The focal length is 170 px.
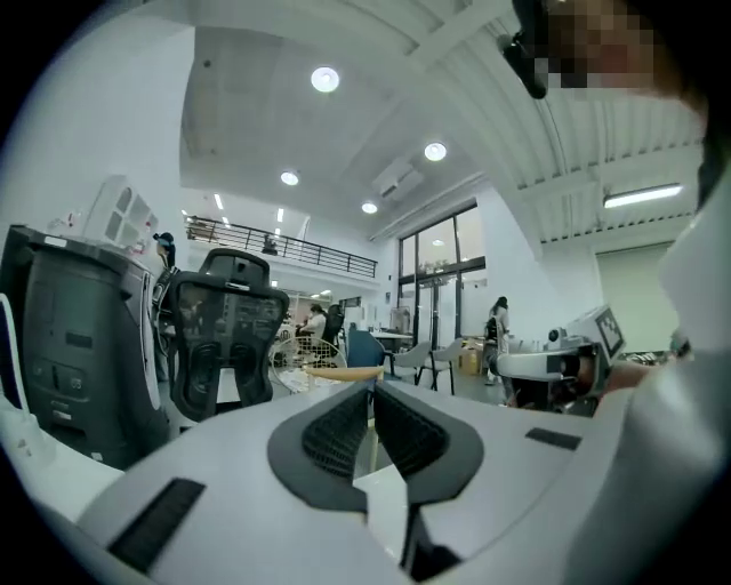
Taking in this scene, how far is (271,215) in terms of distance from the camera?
572.5 cm

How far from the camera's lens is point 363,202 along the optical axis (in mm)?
6089

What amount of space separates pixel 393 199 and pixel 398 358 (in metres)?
5.868

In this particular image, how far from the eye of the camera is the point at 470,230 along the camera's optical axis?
173.59 inches

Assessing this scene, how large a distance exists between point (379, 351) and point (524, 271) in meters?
3.496

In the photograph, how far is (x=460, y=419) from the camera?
0.056m

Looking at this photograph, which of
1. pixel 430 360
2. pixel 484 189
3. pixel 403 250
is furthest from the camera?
pixel 403 250

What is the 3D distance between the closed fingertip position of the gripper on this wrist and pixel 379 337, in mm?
2103

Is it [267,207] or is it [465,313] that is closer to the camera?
[465,313]

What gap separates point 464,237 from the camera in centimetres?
454.7

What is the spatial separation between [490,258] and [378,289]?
14.192 ft

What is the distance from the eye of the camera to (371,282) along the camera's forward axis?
6.924 meters

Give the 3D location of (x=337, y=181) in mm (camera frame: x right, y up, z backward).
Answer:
(-1031, 3876, -5191)

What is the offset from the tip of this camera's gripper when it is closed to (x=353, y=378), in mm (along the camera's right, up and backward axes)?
(-70, -308, -589)

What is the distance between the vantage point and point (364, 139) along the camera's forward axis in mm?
3797

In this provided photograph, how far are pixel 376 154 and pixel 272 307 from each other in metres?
5.501

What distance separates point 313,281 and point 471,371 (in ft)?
18.332

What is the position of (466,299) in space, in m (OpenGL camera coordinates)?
(2.681, -0.134, -4.320)

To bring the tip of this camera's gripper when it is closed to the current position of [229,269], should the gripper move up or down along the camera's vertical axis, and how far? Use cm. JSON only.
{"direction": "up", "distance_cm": 15.7}

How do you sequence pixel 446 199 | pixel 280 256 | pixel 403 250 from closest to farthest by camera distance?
pixel 446 199, pixel 280 256, pixel 403 250

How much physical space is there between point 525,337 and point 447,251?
3.297 meters

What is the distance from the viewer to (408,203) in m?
5.854

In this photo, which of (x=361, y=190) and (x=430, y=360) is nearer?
(x=430, y=360)

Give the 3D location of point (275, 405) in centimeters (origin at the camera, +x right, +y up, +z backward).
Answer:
(-4.4, -5.3, -6.8)

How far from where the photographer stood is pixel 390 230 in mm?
6637

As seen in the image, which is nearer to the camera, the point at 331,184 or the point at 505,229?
the point at 505,229

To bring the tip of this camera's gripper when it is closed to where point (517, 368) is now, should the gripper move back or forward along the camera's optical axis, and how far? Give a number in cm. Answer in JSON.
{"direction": "forward", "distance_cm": 3.0}
